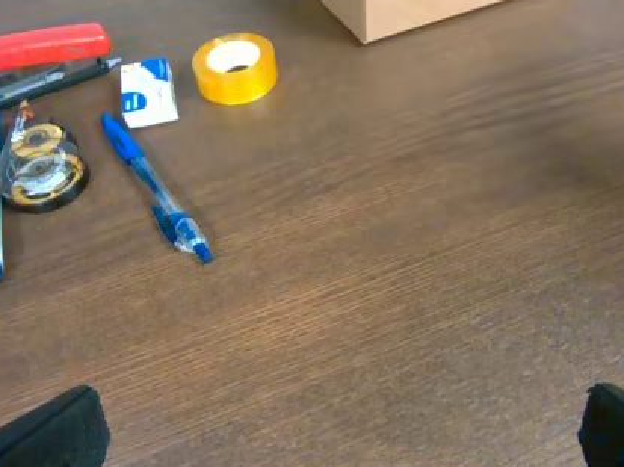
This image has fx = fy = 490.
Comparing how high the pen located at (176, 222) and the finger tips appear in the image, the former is higher.
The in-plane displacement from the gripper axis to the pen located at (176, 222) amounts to 3.6 inches to the left and 1.3 inches down.
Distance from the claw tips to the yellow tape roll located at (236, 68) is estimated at 10.9 inches.
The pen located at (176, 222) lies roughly 7.4 inches from the fingertips.
